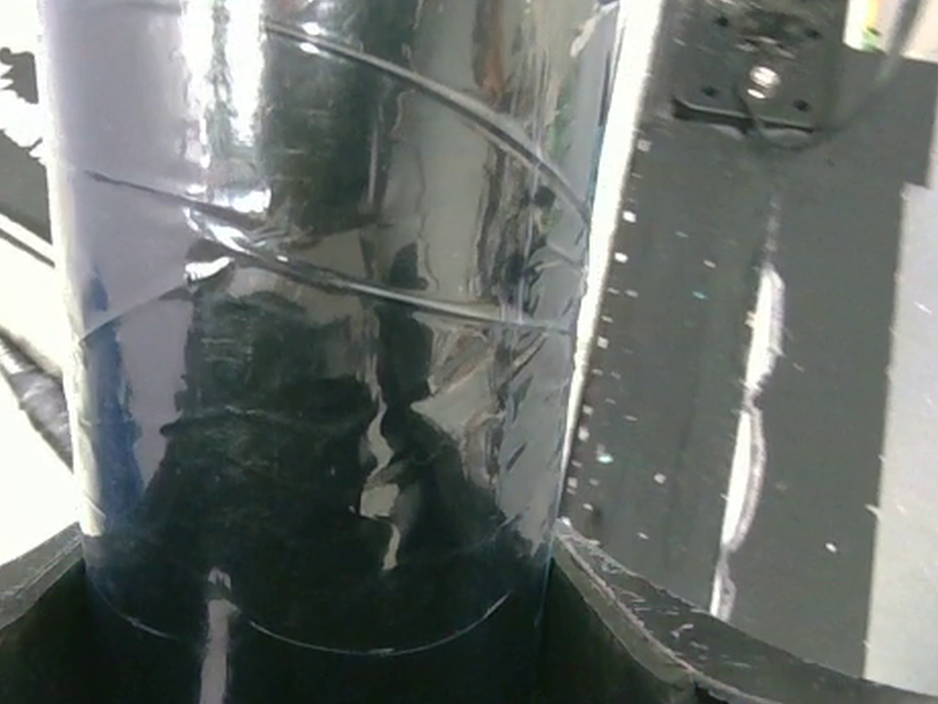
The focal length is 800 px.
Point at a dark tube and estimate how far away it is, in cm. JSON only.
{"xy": [325, 131], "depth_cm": 7.1}
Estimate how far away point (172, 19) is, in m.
0.069
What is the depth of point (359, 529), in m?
0.084
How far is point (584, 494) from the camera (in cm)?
31.9
